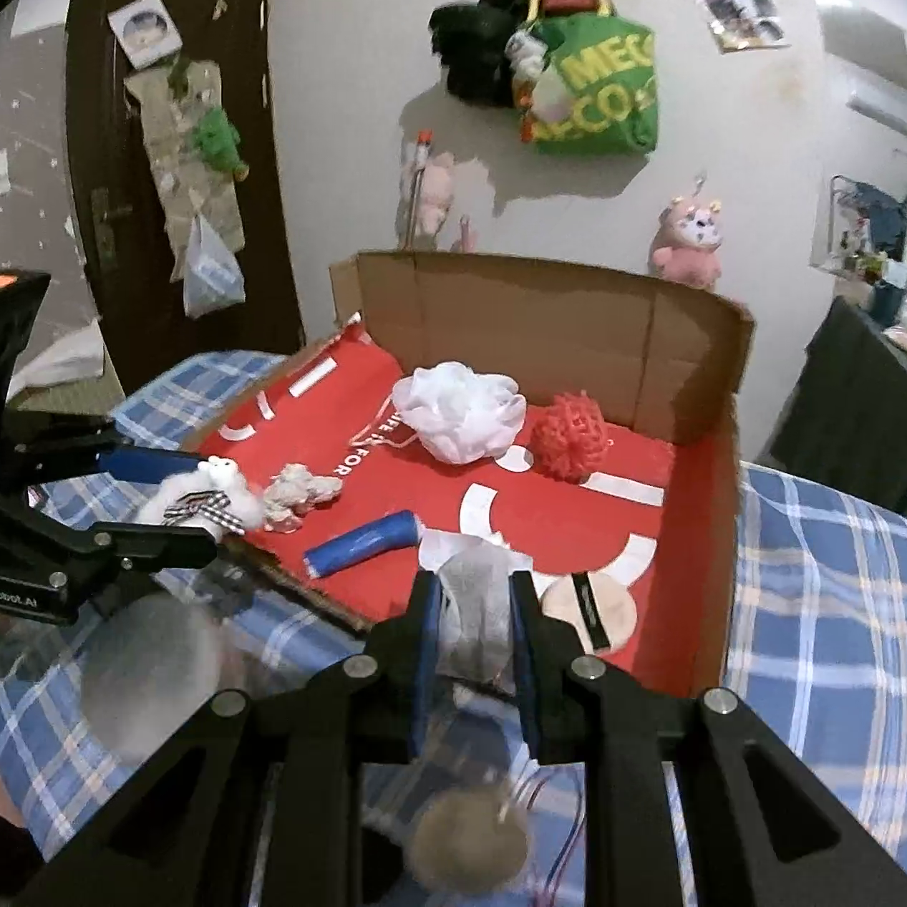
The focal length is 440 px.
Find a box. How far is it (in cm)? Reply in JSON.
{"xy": [658, 352], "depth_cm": 31.6}
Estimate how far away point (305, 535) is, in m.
0.291
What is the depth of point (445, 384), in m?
0.308
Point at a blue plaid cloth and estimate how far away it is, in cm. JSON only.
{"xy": [825, 598], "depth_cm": 21.9}
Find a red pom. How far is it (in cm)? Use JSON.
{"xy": [570, 437], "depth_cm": 29.6}
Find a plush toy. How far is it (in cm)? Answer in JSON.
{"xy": [686, 243], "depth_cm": 86.3}
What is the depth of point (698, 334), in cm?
29.2
